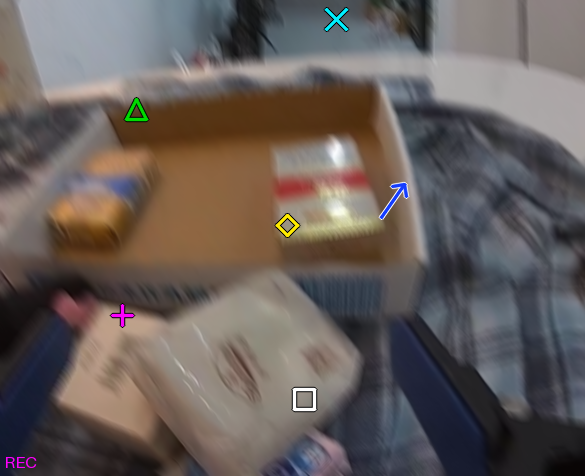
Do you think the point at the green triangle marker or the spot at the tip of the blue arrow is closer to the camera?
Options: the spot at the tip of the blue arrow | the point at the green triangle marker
the spot at the tip of the blue arrow
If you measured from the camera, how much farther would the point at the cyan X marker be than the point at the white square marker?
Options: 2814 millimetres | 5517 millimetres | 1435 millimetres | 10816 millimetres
2814 millimetres
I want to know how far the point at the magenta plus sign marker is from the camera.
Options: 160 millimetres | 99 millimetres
160 millimetres
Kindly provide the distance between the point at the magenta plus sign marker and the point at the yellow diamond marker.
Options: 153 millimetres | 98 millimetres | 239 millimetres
98 millimetres
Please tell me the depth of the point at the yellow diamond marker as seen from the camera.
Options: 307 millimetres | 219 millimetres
219 millimetres
